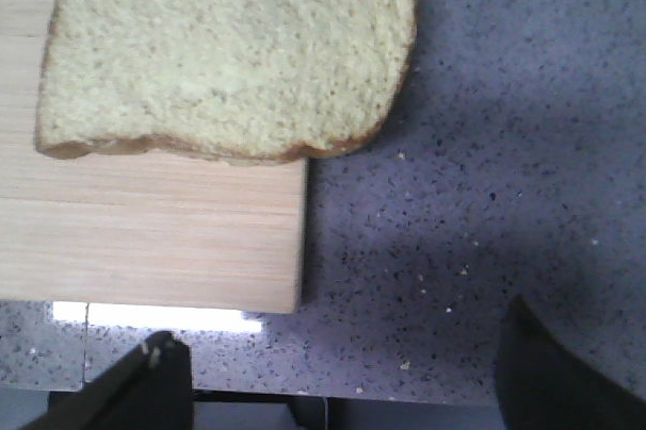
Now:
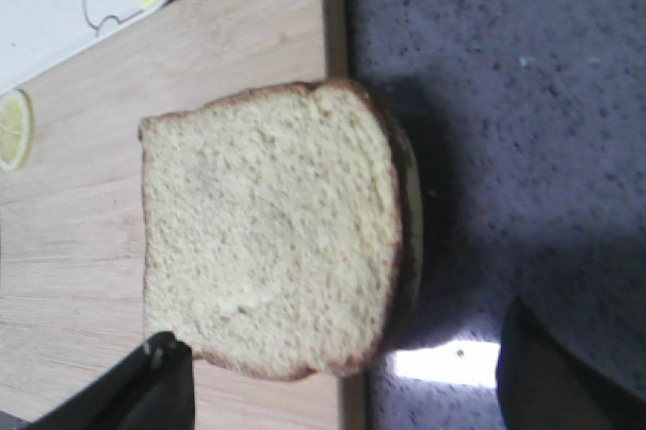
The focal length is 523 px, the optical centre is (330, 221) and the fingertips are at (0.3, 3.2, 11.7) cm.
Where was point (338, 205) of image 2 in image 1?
[355, 5]
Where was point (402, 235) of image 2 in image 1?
[414, 39]
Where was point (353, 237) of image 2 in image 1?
[368, 35]
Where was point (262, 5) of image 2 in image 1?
out of view
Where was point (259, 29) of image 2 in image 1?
out of view
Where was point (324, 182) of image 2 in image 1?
out of view
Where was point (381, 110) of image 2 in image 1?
out of view
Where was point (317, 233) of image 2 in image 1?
[329, 26]
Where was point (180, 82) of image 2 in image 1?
out of view
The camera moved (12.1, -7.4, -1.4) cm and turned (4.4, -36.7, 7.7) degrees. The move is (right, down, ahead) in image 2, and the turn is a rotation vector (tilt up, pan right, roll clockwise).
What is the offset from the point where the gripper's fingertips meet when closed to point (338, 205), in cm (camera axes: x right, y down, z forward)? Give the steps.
In image 1: (355, 5)
Lens distortion: small
Without the rotation = (355, 5) rotated by (-4.4, 36.7, -7.7) degrees = (711, -26)
Disparity in x = 711 - 338 = 373 px
Pixels from centre = 711 - 330 = 381 px
Depth = (focal length × move right - pixels from centre × move ahead) / disparity = (523 × 12.1 - 381 × (-1.4)) / 373 = (6328.3 - (-533.4)) / 373 = 6861.7 / 373 = 18.4 cm
Right of the camera = (x - centre x) × depth / focal length = (338 - 330) × 18.4 / 523 = 0.3 cm
Down from the camera = (y - centre y) × depth / focal length = (205 - 221) × 18.4 / 523 = -0.6 cm
From the fingertips = (right, down, depth) - fingertips = (0.3, -0.6, 18.4) - (0.3, 3.2, 11.7) = (0.0, -3.8, 6.7) cm
Would closing now pinch that exact spot? no
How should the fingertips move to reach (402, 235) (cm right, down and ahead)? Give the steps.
In image 1: (414, 39)
Lens distortion: small
Without the rotation = (414, 39) rotated by (-4.4, 36.7, -7.7) degrees = (817, -17)
Disparity in x = 817 - 402 = 415 px
Pixels from centre = 817 - 330 = 487 px
Depth = (focal length × move right - pixels from centre × move ahead) / disparity = (523 × 12.1 - 487 × (-1.4)) / 415 = (6328.3 - (-681.8)) / 415 = 7010.1 / 415 = 16.9 cm
Right of the camera = (x - centre x) × depth / focal length = (402 - 330) × 16.9 / 523 = 2.3 cm
Down from the camera = (y - centre y) × depth / focal length = (235 - 221) × 16.9 / 523 = 0.5 cm
From the fingertips = (right, down, depth) - fingertips = (2.3, 0.5, 16.9) - (0.3, 3.2, 11.7) = (2.0, -2.7, 5.2) cm
Would closing now pinch that exact spot? no
